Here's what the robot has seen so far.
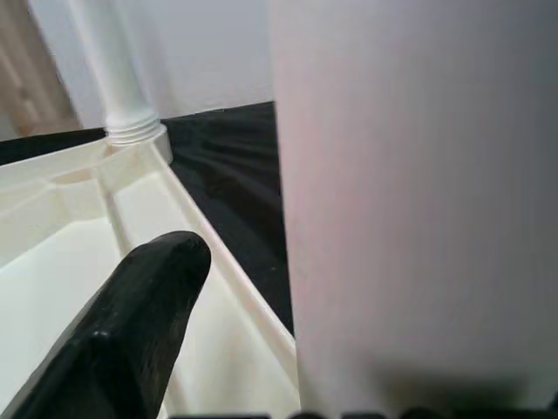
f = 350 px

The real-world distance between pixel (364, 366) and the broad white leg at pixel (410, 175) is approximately 3.8 centimeters.
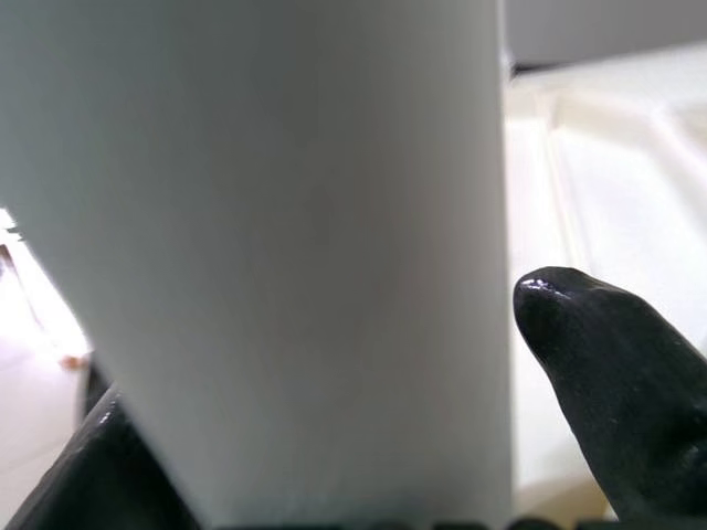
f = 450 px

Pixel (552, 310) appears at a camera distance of 8.3 centimeters.
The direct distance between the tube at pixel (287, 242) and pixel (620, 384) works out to 5.2 centimeters.
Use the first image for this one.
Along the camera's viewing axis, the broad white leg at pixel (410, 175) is 4.2 centimeters out.
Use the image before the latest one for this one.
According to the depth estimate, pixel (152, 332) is 6.5 centimeters from the camera.
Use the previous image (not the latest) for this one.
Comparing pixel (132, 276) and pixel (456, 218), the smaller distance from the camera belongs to pixel (456, 218).
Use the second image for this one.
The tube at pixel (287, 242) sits 5.7 centimeters from the camera.
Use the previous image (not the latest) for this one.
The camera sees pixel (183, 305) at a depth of 8.0 centimeters.
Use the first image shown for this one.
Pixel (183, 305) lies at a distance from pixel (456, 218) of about 6.0 centimeters.
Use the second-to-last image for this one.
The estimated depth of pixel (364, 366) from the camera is 6.2 centimeters.
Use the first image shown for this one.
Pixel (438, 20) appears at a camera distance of 3.4 centimeters.
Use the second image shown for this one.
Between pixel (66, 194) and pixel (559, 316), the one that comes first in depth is pixel (66, 194).
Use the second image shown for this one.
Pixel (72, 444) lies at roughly 6.7 centimeters from the camera.
